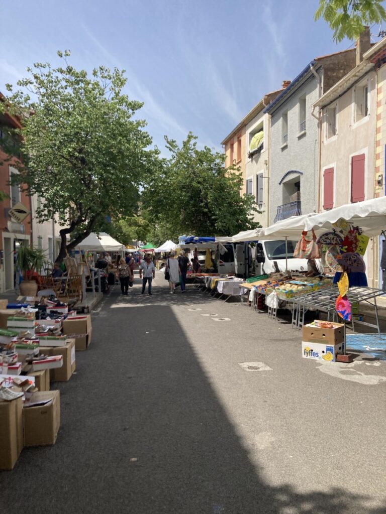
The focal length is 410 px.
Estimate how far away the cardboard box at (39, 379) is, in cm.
436.7
